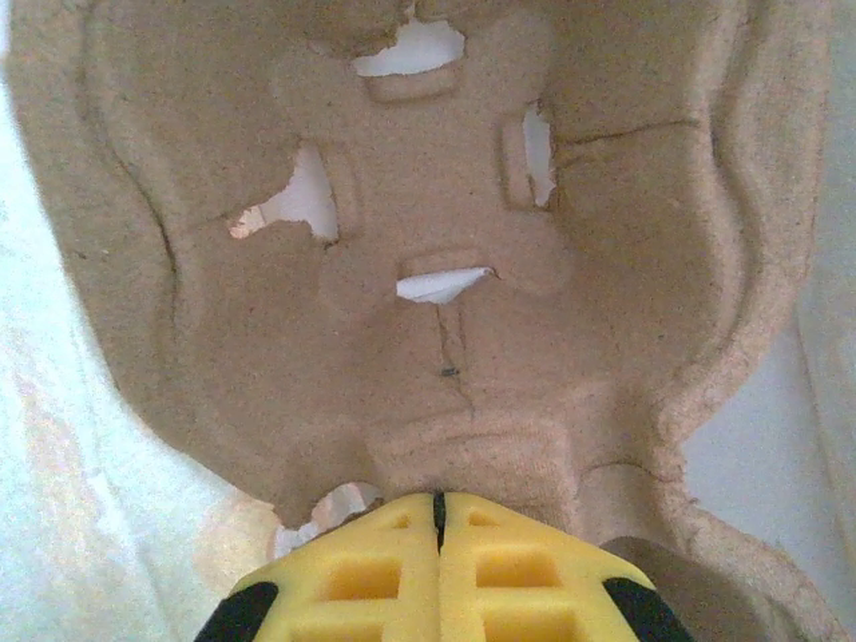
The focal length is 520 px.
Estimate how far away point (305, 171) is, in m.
0.114
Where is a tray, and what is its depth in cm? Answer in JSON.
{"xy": [440, 201], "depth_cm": 11.4}
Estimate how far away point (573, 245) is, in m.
0.111
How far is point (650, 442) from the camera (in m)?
0.089
